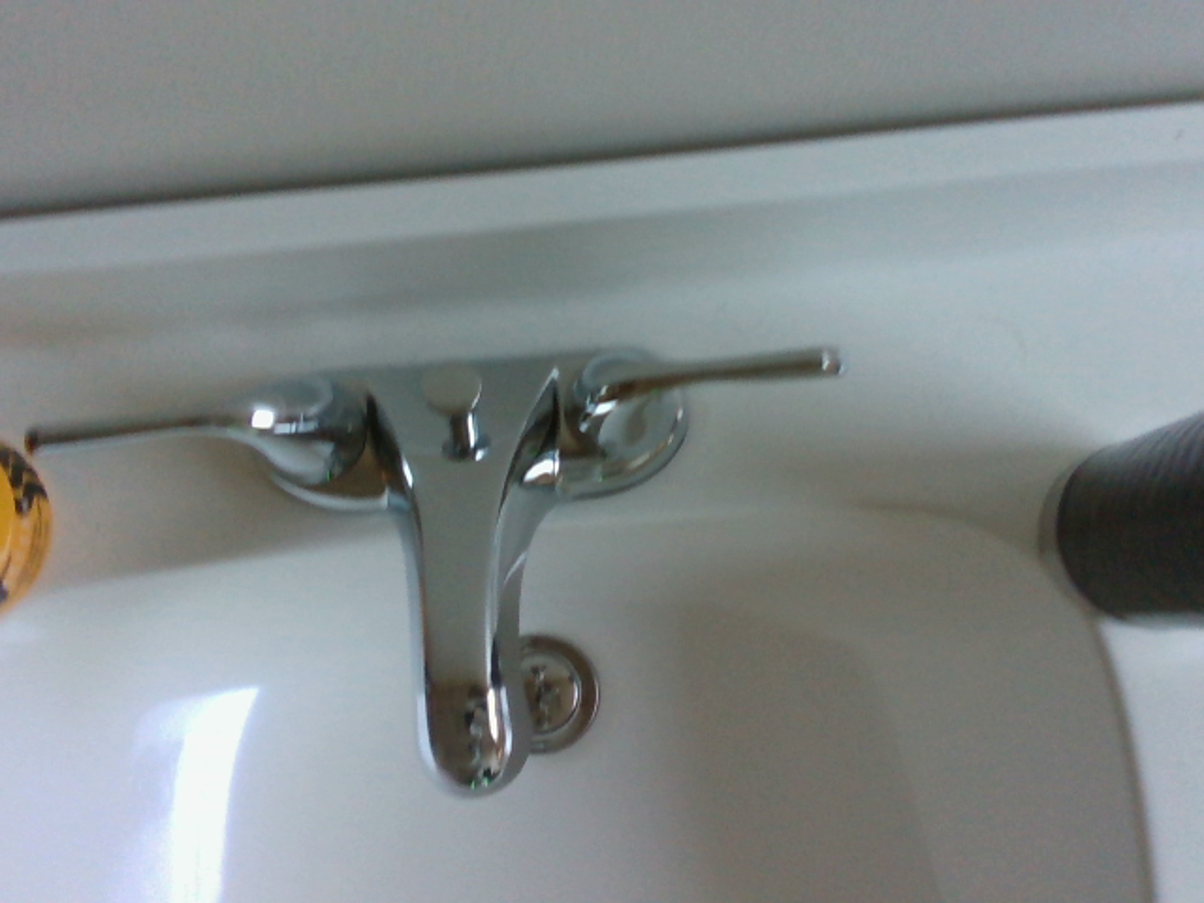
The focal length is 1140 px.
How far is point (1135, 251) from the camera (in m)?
0.394
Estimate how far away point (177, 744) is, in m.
0.374
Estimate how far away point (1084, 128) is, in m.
0.341
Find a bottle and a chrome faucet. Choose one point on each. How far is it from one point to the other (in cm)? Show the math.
Bottle: pixel (1137, 537), depth ≈ 33.2 cm
Chrome faucet: pixel (461, 563), depth ≈ 32.0 cm
Offset across the image ≈ 19.4 cm
Depth offset = 33.2 − 32.0 = 1.2 cm
Distance = √(offset across the image² + depth offset²) = √(19.4² + 1.2²) = 19.4 cm
